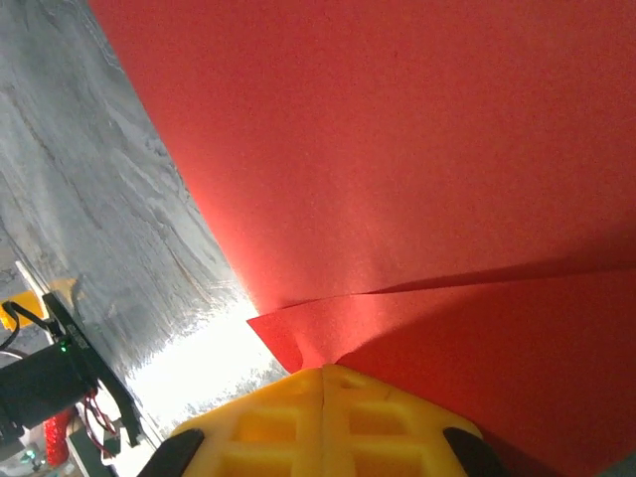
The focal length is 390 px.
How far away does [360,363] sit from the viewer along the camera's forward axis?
8.1cm

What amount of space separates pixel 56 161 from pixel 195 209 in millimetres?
144

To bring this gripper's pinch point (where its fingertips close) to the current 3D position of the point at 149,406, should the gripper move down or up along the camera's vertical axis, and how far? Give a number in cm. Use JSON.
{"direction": "down", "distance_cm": 8.1}

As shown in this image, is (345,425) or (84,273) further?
(84,273)

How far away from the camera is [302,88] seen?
2.62 inches

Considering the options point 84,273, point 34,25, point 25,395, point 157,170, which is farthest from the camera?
point 25,395

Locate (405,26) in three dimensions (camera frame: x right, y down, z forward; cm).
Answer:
(1.1, -2.8, 5.1)

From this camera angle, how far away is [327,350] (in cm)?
8.7

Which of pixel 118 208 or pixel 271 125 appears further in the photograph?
pixel 118 208

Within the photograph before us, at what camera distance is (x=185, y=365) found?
0.571ft

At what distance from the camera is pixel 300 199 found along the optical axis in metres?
0.077

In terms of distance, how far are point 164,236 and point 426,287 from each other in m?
0.103

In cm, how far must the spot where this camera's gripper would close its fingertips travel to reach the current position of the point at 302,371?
1.0

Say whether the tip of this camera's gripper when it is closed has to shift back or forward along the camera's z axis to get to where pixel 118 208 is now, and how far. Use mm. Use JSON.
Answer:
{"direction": "forward", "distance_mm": 69}

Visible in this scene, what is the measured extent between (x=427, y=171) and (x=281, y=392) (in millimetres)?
51

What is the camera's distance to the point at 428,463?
57 millimetres

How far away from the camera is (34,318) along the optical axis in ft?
1.448

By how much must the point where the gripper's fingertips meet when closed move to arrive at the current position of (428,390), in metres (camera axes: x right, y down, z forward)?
(0.019, -0.008, -0.023)

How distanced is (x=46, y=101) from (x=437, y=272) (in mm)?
202

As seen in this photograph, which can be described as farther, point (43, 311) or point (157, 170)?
point (43, 311)

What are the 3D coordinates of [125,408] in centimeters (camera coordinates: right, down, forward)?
(-16.3, 14.3, 32.3)

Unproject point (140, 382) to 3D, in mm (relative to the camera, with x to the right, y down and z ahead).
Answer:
(-120, 96, 259)

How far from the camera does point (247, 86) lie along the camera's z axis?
0.076 m

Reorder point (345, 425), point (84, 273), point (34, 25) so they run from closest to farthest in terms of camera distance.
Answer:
point (345, 425) < point (34, 25) < point (84, 273)

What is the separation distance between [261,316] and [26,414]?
36.1cm

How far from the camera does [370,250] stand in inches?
2.73
